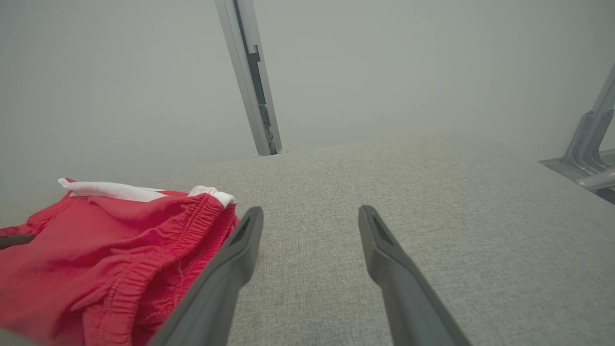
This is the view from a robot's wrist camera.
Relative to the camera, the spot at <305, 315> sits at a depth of 6 in.
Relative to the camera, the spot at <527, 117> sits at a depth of 27 in.
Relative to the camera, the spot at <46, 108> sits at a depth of 22 in.
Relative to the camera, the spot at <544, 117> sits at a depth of 27 in.
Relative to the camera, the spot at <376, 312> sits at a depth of 6 in.
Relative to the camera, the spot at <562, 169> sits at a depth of 30 in.
